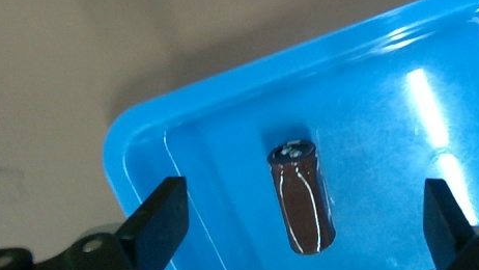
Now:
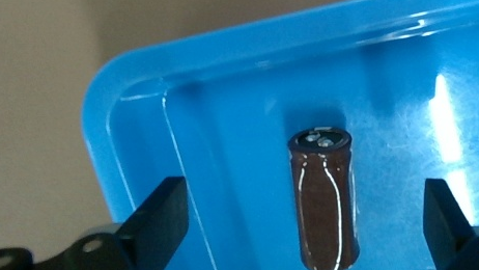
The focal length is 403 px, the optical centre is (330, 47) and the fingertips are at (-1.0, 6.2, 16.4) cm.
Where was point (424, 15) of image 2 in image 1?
[363, 45]
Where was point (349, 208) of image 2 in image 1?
[322, 201]
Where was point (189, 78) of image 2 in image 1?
[185, 119]
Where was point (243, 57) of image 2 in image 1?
[226, 97]
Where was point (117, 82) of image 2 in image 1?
[128, 131]
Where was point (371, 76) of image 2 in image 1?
[327, 95]
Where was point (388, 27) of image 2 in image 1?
[338, 57]
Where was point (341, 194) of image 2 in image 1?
[313, 191]
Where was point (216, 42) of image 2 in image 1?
[203, 90]
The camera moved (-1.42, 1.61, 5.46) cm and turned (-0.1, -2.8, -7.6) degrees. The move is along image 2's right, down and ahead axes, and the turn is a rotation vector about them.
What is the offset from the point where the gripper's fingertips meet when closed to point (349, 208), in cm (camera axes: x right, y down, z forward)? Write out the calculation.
Match in image 1: (322, 201)
Lens distortion: small
Without the rotation = (322, 201) rotated by (0.1, 2.8, 7.6) degrees = (321, 199)
Parallax in x = 321 - 349 = -28 px
Pixels from centre = 321 - 330 = -9 px
Depth = (focal length · move right - pixels from centre · move ahead) / parallax = (403 · (-1.42) - (-9) · 5.46) / (-28) = (-572.26 - (-49.14)) / (-28) = -523.12 / (-28) = 18.7 cm
Right of the camera = (x - centre x) · depth / focal length = (349 - 330) · 18.7 / 403 = 0.9 cm
Down from the camera = (y - centre y) · depth / focal length = (208 - 47) · 18.7 / 403 = 7.5 cm
From the fingertips = (right, down, depth) - fingertips = (0.9, 7.5, 18.7) - (-1.0, 6.2, 16.4) = (1.9, 1.3, 2.3) cm
Would closing now pinch that exact spot? no
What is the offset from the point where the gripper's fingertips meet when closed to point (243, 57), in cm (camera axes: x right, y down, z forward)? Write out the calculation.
Match in image 1: (226, 97)
Lens distortion: small
Without the rotation = (226, 97) rotated by (0.1, 2.8, 7.6) degrees = (241, 83)
Parallax in y = 83 - 57 = 26 px
Pixels from centre = 83 - 47 = 36 px
Depth = (focal length · move down - pixels from centre · move ahead) / parallax = (403 · 1.61 - 36 · 5.46) / 26 = (648.83 - 196.56) / 26 = 452.27 / 26 = 17.4 cm
Right of the camera = (x - centre x) · depth / focal length = (243 - 330) · 17.4 / 403 = -3.8 cm
Down from the camera = (y - centre y) · depth / focal length = (57 - 47) · 17.4 / 403 = 0.4 cm
From the fingertips = (right, down, depth) - fingertips = (-3.8, 0.4, 17.4) - (-1.0, 6.2, 16.4) = (-2.8, -5.8, 1.0) cm
Would closing now pinch that exact spot? no
